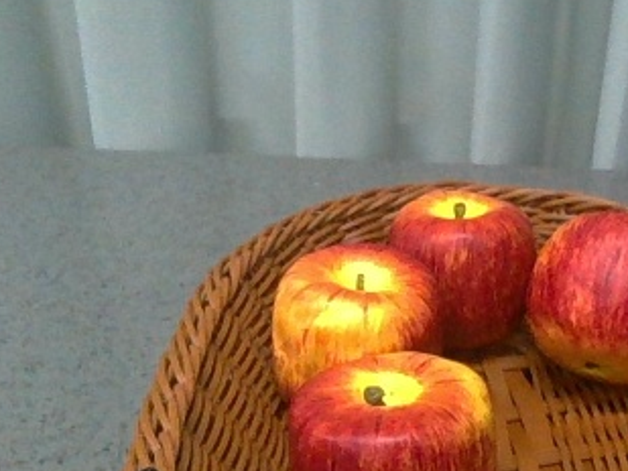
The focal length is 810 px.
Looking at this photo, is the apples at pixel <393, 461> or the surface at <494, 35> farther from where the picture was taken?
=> The surface at <494, 35>
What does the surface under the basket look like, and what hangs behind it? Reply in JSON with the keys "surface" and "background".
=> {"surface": "grey, speckled surface", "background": "pale blue-grey curtain with vertical folds"}
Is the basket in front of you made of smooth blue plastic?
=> No, the basket is brown and woven, like wicker.
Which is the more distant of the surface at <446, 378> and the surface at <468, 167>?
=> The surface at <468, 167>
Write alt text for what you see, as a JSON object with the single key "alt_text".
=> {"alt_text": "Four red and yellow apples in a brown woven basket, with a pale curtain behind"}
